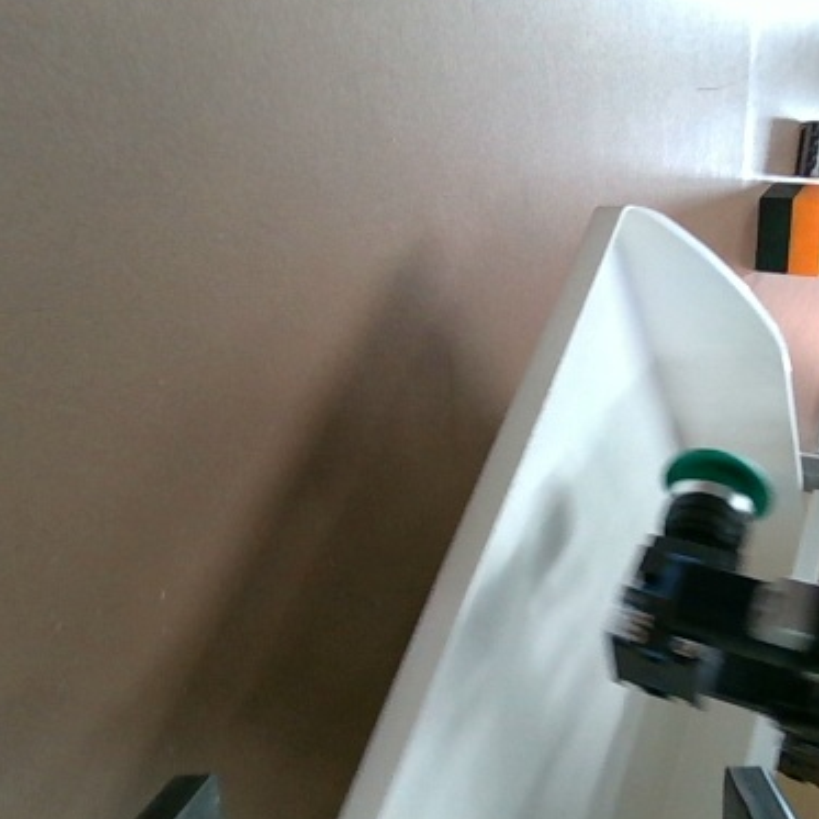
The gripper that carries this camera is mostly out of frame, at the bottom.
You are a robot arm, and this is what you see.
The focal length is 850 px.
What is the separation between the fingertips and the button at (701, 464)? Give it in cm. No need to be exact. 21cm
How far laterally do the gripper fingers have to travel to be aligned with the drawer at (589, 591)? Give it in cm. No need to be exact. right by 4cm
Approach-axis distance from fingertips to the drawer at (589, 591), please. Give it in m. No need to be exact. 0.21m
